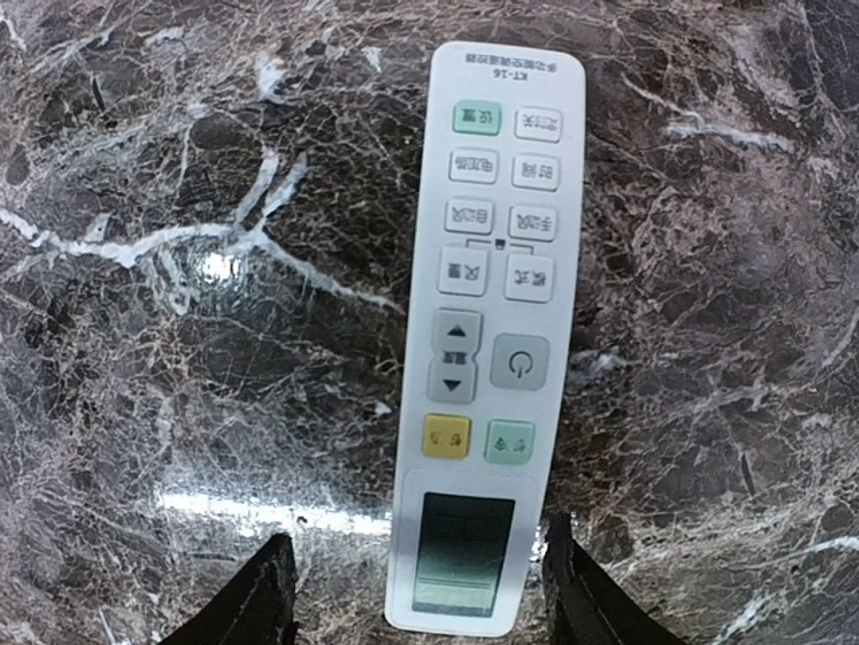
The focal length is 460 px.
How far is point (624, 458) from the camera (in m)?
0.115
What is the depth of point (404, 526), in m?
0.103
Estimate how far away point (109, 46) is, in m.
0.118
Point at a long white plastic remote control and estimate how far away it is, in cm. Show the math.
Pixel: (499, 207)
Endpoints: (408, 333), (567, 347)
Size in pixels = sqrt((567 - 408)^2 + (347 - 333)^2) = 160 px
Real size: about 3.4 cm
Depth = focal length * real size / size in pixels = 460 * 3.4 / 160 = 9.8 cm
